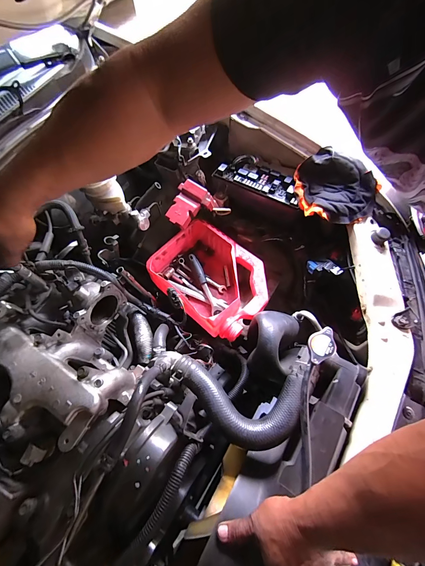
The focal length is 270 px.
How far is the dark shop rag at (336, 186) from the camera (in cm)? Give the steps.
Opposite edges: (294, 186), (379, 186)
Real size ≈ 18.6 cm
Size in pixels = 379 - 294 = 85 px
Depth = focal length · real size / size in pixels = 270 · 18.6 / 85 = 59.1 cm
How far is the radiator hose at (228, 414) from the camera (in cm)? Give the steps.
Opposite edges: (172, 369), (301, 386)
Real size ≈ 21.3 cm
Size in pixels = √((301 - 172)² + (386 - 369)²) = 130 px
Depth = focal length · real size / size in pixels = 270 · 21.3 / 130 = 44.2 cm
